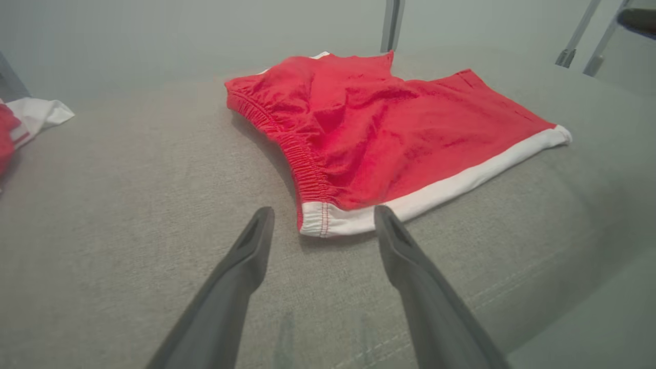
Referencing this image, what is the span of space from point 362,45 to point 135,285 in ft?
2.726

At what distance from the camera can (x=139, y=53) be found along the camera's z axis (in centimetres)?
57.1

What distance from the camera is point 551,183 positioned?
22.2 cm

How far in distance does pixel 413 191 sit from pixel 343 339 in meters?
0.118

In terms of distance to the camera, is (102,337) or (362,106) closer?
(102,337)

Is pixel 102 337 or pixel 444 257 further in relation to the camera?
pixel 444 257

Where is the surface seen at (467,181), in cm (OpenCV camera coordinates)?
(11.7, -1.2, 21.1)

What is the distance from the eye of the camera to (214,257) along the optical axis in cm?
16.3

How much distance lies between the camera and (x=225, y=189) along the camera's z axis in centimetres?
19.9

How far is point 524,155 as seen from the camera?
0.782 feet

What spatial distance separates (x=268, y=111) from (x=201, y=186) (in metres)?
0.084

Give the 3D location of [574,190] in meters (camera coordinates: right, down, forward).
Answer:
(0.219, -0.005, 0.216)

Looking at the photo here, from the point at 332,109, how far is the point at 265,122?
0.196ft

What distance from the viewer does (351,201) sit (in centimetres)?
17.0

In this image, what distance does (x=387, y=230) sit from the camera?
0.290 feet

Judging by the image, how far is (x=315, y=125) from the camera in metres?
0.195

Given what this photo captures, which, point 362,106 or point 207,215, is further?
point 362,106
